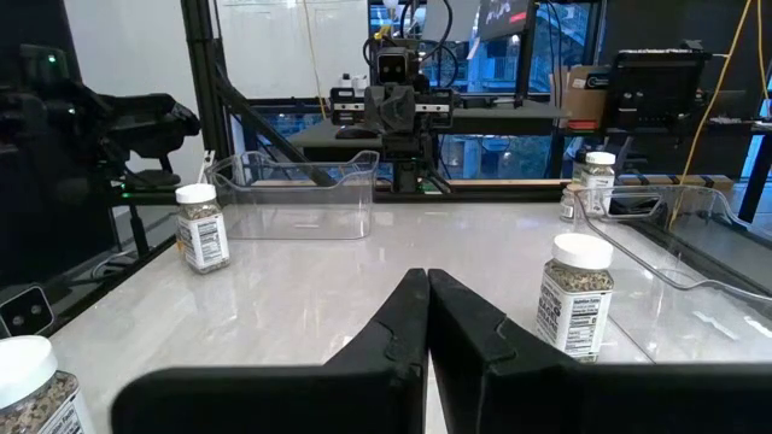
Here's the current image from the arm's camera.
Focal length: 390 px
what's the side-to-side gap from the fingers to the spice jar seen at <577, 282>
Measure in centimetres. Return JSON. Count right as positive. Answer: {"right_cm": 14.1}
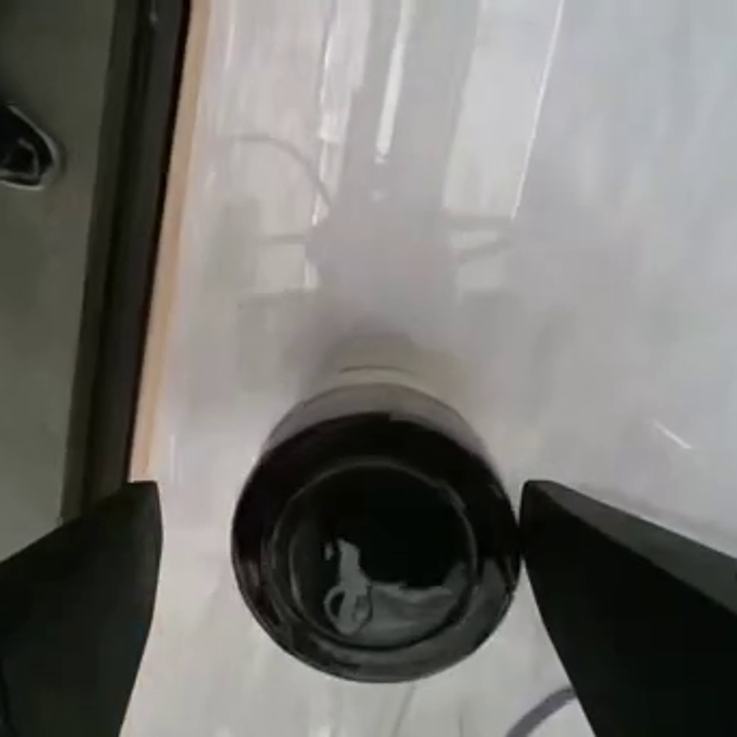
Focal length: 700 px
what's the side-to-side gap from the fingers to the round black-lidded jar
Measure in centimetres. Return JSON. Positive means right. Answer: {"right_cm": 0.3}
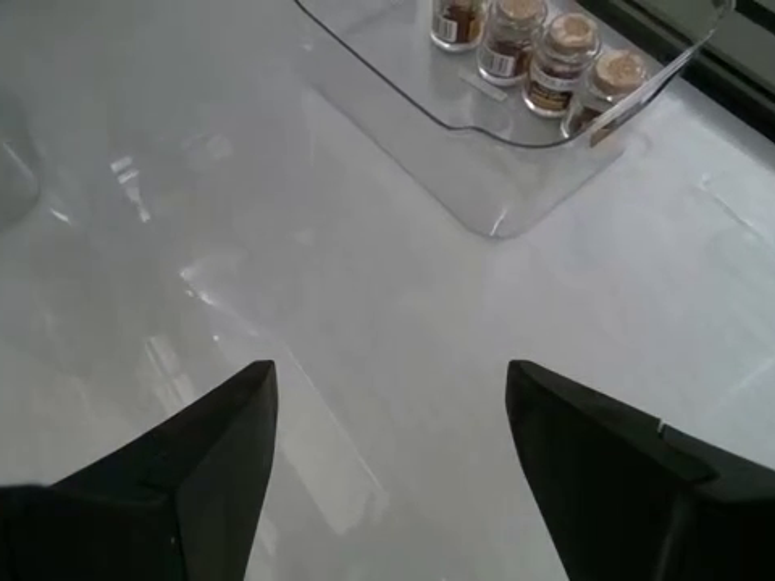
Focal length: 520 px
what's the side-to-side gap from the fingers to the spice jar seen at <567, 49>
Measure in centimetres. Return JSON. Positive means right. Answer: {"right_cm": 12.8}
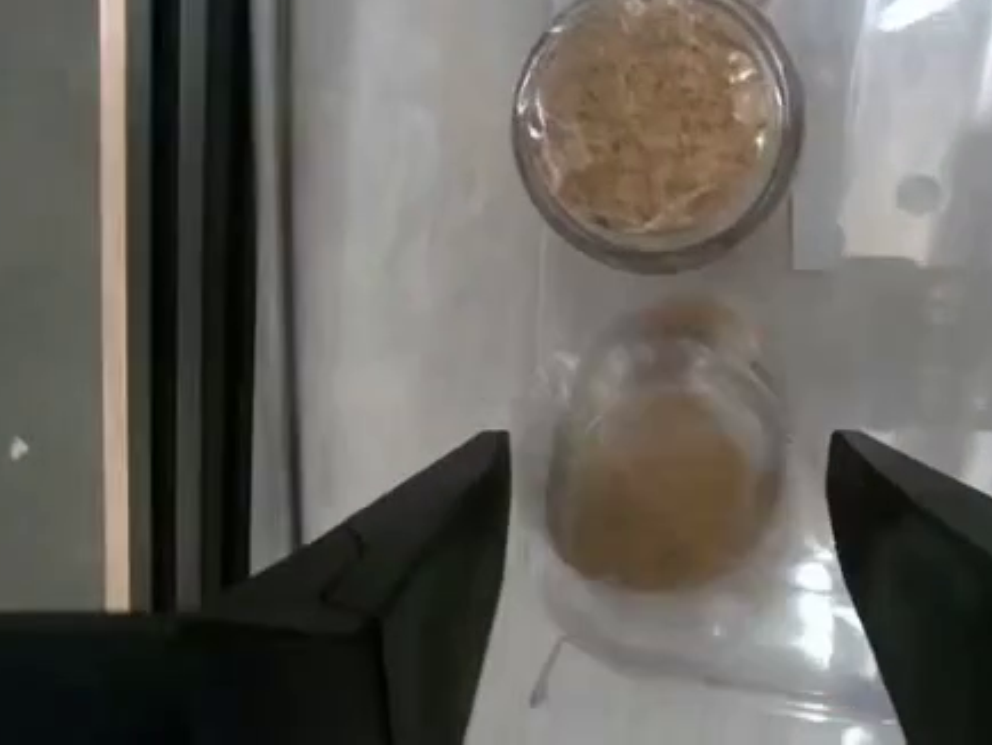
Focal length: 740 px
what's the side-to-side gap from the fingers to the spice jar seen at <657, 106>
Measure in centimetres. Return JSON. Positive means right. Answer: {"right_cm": -0.4}
